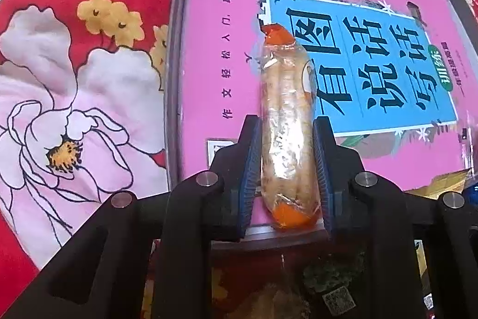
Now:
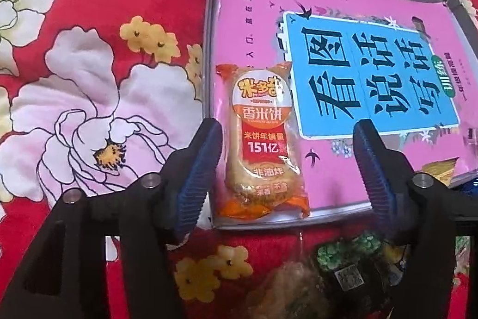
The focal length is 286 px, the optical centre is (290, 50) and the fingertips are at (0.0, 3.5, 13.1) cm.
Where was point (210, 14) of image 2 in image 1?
out of view
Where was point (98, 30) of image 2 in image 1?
[54, 9]
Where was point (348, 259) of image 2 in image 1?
[338, 280]
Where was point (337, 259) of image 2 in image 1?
[325, 281]
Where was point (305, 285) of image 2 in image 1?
[288, 313]
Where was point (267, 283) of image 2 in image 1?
[245, 307]
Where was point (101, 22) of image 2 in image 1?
[59, 1]
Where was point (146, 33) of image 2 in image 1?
[107, 11]
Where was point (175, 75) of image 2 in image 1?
[138, 61]
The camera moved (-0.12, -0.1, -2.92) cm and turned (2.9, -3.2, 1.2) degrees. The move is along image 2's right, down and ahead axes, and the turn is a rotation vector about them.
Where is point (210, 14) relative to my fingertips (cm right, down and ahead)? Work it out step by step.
Same point in image 1: out of view, so can't triangulate
Estimated depth ≈ 19.8 cm
Right of the camera ≈ -5.7 cm
Down from the camera ≈ -2.6 cm
Offset = (right, down, depth) − fingertips = (-5.7, -2.6, 19.8) − (0.0, 3.5, 13.1) = (-5.7, -6.1, 6.7) cm
Between the fingers? no
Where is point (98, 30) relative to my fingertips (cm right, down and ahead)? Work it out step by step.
Same point in image 1: (54, 9)
Lens distortion: too large to triangulate
Estimated depth ≈ 16.3 cm
Right of the camera ≈ -13.1 cm
Down from the camera ≈ -1.4 cm
Offset = (right, down, depth) − fingertips = (-13.1, -1.4, 16.3) − (0.0, 3.5, 13.1) = (-13.1, -4.9, 3.2) cm
Between the fingers? no
